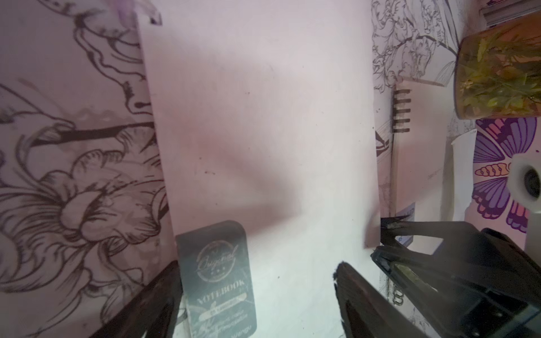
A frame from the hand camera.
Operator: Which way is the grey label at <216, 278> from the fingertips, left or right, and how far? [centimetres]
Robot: 2.4 centimeters left
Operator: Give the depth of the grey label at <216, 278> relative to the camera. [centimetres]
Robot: 10.1 centimeters
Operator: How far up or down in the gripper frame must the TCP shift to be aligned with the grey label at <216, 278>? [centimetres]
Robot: 0.8 centimeters down
